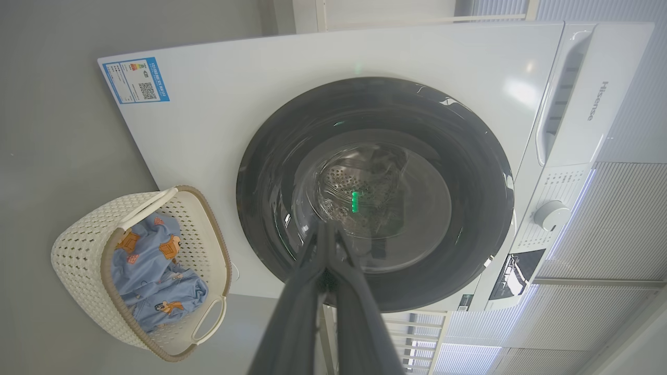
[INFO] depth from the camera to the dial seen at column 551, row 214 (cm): 41.5
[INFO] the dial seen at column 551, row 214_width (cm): 5.1
